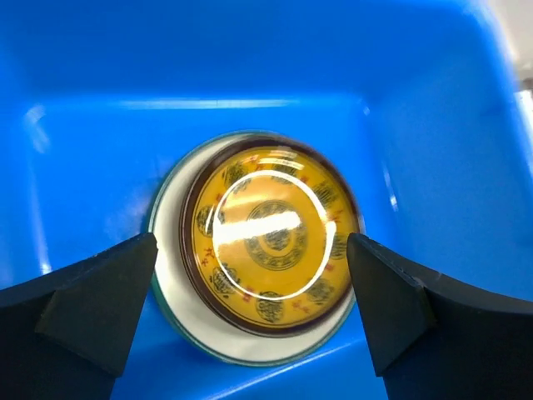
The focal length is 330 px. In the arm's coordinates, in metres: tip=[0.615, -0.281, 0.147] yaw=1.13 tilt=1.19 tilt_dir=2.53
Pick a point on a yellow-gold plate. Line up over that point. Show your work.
Yellow-gold plate: at (271, 242)
Going straight down, the gripper lands at: (211, 258)
Error right in the picture ≈ 0.047 m
Error up in the picture ≈ 0.015 m
Picture right, in the arm's axes = (cos(yaw), sin(yaw)) = (cos(1.13), sin(1.13)) = (0.427, 0.904)
Picture up, in the arm's axes = (-sin(yaw), cos(yaw)) = (-0.904, 0.427)
Move = error right * picture right + error up * picture up = 0.047 * (0.427, 0.904) + 0.015 * (-0.904, 0.427) = (0.007, 0.049) m
Goal = tip + move = (0.615, -0.281) + (0.007, 0.049) = (0.622, -0.232) m
Distance to move = sqrt(0.007^2 + 0.049^2) = 0.049 m
Lined up to begin with (within 0.02 m)? 0.049 >= 0.02, so no
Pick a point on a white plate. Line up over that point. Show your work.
White plate: at (171, 270)
Going straight down, the gripper lands at: (211, 258)
Error right in the picture ≈ -0.027 m
Error up in the picture ≈ -0.009 m
Picture right, in the arm's axes = (cos(yaw), sin(yaw)) = (cos(1.13), sin(1.13)) = (0.427, 0.904)
Picture up, in the arm's axes = (-sin(yaw), cos(yaw)) = (-0.904, 0.427)
Move = error right * picture right + error up * picture up = -0.027 * (0.427, 0.904) + (-0.009) * (-0.904, 0.427) = (-0.003, -0.028) m
Goal = tip + move = (0.615, -0.281) + (-0.003, -0.028) = (0.612, -0.309) m
Distance to move = sqrt((-0.003)^2 + (-0.028)^2) = 0.028 m
Lined up to begin with (within 0.02 m)? 0.028 >= 0.02, so no
